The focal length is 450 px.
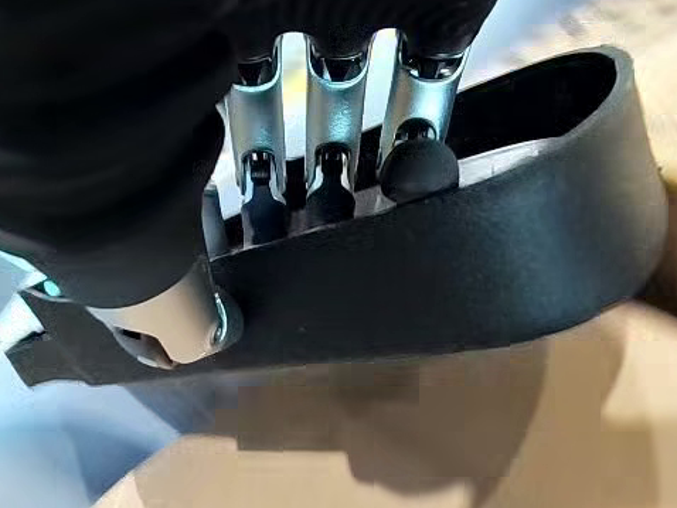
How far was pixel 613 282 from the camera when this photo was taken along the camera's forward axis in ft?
0.328

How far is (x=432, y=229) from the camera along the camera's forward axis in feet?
0.302

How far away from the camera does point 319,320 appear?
0.112 meters

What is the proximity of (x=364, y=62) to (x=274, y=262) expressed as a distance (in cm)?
5.8

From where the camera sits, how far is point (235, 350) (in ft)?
0.421

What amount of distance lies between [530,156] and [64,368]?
0.189m

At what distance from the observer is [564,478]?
0.132 metres

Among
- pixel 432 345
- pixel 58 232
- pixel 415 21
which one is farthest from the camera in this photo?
pixel 432 345

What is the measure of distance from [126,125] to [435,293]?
0.071m

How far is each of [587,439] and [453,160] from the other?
3.68 inches

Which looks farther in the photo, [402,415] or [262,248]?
[402,415]

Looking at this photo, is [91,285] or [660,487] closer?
[91,285]

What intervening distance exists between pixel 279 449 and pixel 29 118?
176 millimetres

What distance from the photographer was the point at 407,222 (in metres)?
0.093

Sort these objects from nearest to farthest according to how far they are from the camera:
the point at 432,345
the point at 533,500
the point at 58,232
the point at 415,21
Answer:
the point at 58,232
the point at 415,21
the point at 432,345
the point at 533,500

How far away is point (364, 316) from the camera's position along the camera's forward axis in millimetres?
107

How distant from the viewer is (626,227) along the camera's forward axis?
99 mm

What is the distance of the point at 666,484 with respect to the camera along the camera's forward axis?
120 millimetres

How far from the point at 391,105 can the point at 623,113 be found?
0.162 feet

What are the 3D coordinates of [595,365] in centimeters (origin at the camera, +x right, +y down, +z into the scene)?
(8.1, 3.5, 14.9)

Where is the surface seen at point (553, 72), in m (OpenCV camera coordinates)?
(0.061, -0.052, 0.133)

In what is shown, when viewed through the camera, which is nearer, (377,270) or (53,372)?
(377,270)

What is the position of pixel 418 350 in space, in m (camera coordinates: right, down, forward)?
(0.019, 0.023, 0.110)
